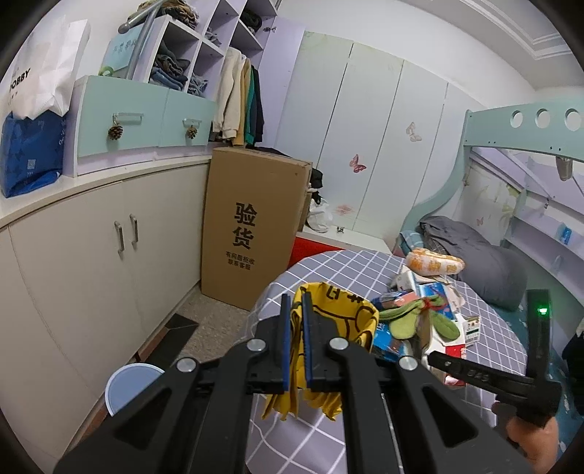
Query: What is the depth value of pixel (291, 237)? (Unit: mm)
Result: 1037 millimetres
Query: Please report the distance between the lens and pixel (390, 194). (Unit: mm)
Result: 1556 millimetres
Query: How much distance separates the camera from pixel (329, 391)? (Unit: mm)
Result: 67 millimetres
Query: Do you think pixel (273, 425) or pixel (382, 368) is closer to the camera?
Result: pixel (382, 368)
